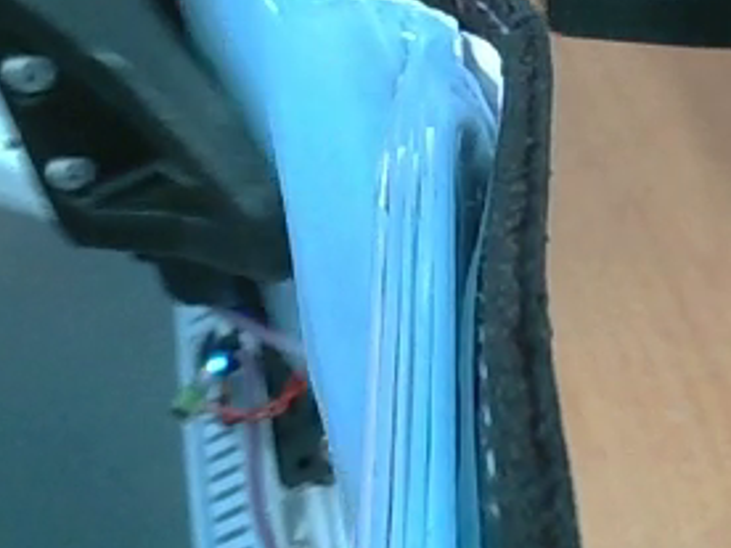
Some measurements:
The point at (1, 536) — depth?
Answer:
Roughly 56.3 cm from the viewpoint.
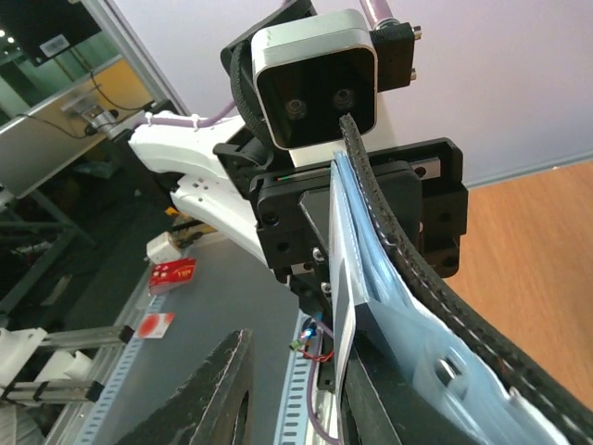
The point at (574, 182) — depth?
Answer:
Roughly 51.9 cm from the viewpoint.
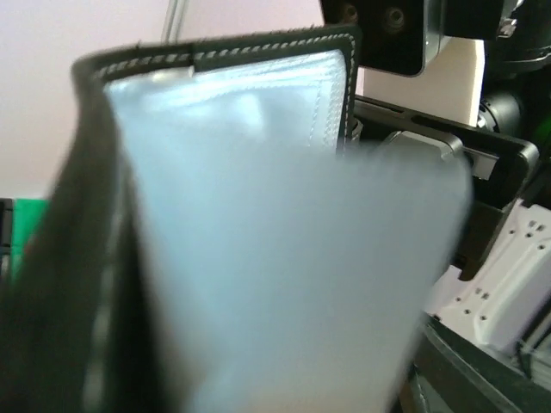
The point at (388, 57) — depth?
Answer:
Roughly 11.7 cm from the viewpoint.
